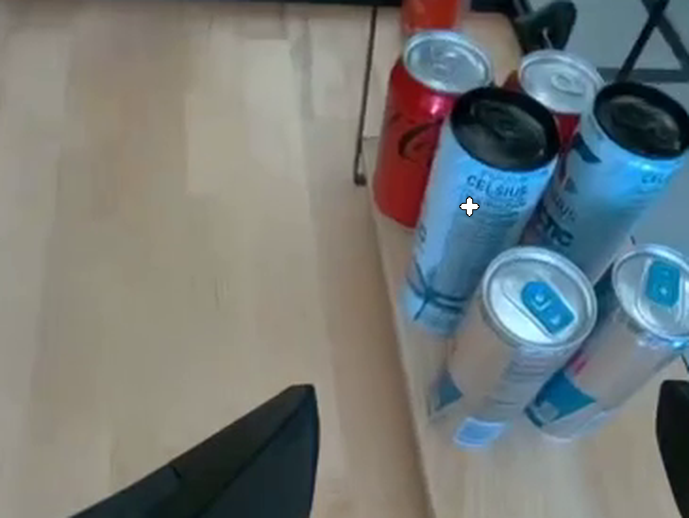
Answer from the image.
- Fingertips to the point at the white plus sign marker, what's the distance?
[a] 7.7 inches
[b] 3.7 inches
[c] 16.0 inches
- a
